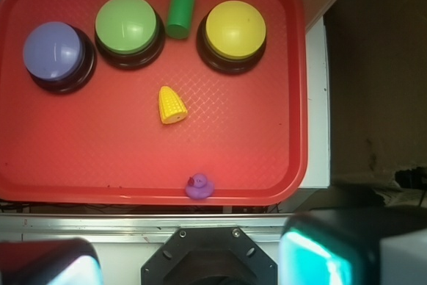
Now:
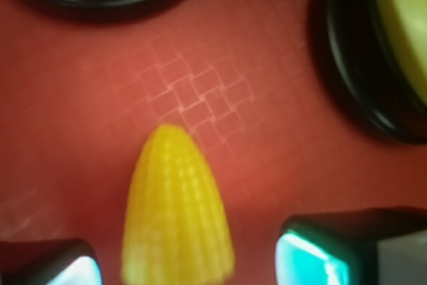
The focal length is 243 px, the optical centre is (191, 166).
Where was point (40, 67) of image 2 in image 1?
[128, 83]
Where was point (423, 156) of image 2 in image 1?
[254, 74]
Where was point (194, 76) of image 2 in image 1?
[168, 74]
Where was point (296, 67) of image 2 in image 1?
[196, 62]
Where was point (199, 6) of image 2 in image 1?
[164, 55]
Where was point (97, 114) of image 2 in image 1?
[145, 91]
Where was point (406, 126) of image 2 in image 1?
[232, 66]
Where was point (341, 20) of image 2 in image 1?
[202, 45]
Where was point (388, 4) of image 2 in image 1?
[208, 38]
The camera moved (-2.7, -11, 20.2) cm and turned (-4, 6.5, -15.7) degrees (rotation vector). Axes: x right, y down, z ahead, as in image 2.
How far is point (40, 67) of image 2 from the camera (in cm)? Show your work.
Same point in image 1: (128, 83)
Lens distortion: too large to triangulate
Estimated depth ≈ 7.5 cm
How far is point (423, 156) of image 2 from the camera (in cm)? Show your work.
Same point in image 1: (254, 74)
Lens distortion: too large to triangulate
Estimated depth ≈ 9.8 cm
